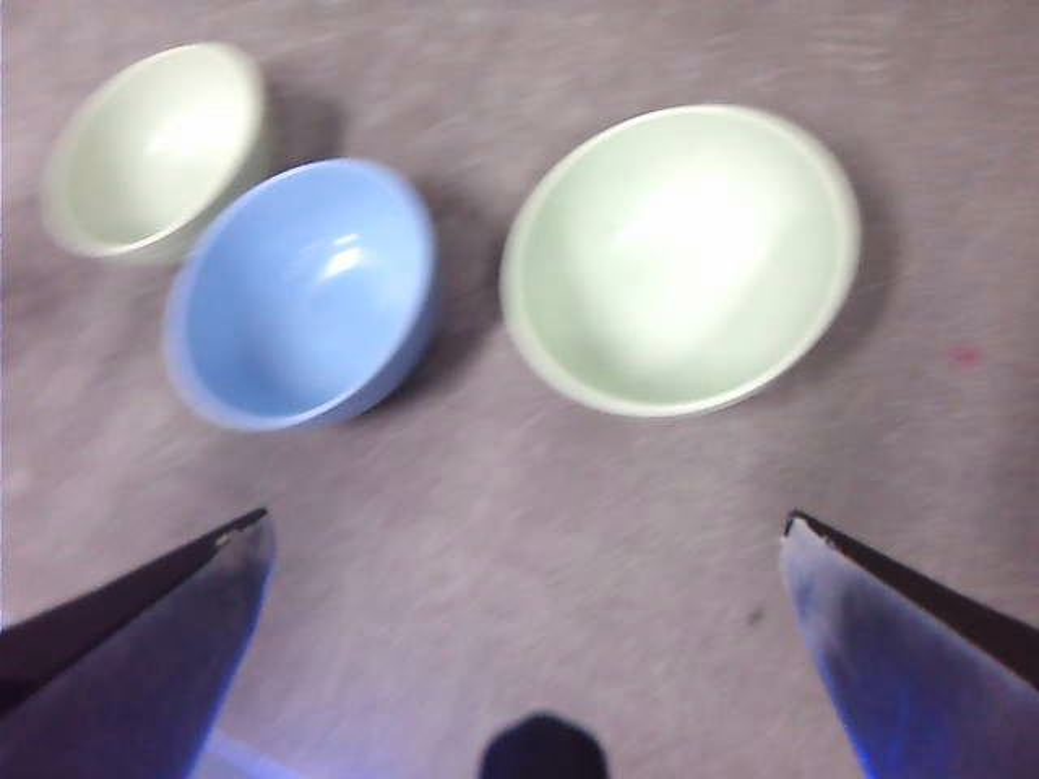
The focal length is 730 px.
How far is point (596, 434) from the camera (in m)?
0.34
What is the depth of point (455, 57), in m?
0.44
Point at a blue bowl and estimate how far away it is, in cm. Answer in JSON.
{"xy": [301, 307], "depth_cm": 40.4}
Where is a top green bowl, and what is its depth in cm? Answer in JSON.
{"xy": [684, 255], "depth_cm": 34.7}
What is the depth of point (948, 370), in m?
0.30
